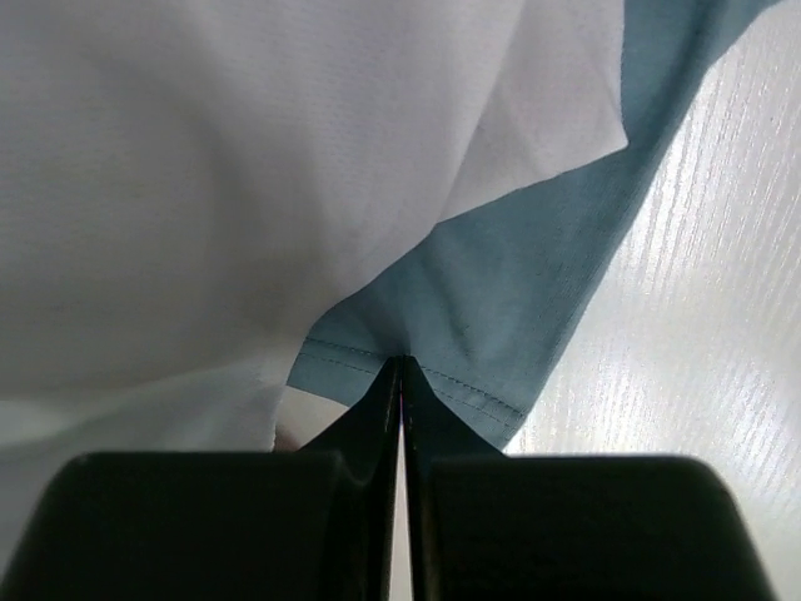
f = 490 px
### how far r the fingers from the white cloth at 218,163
About 8.0 cm.

